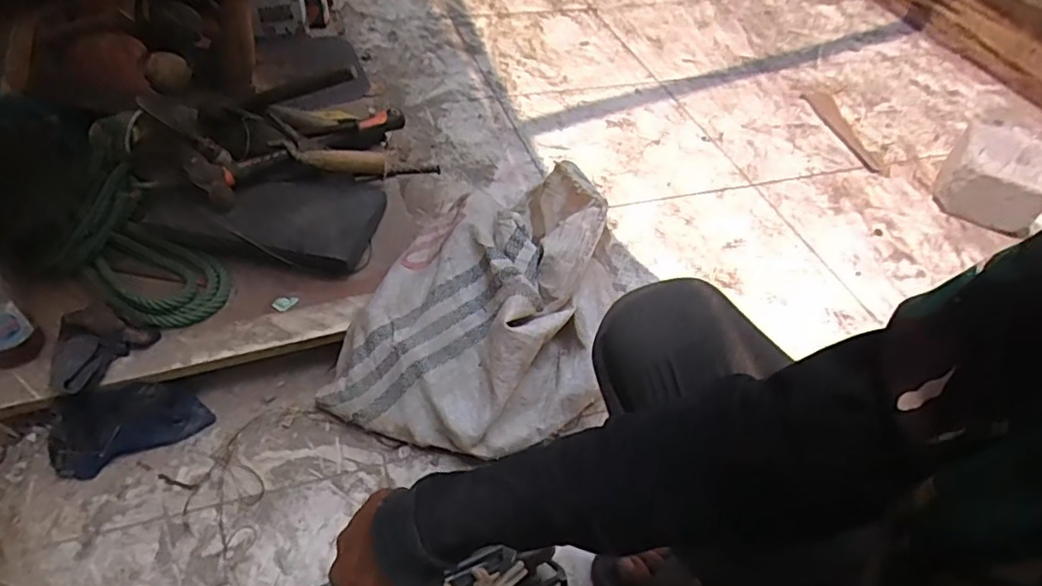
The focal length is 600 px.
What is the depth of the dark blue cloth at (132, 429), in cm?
71.7
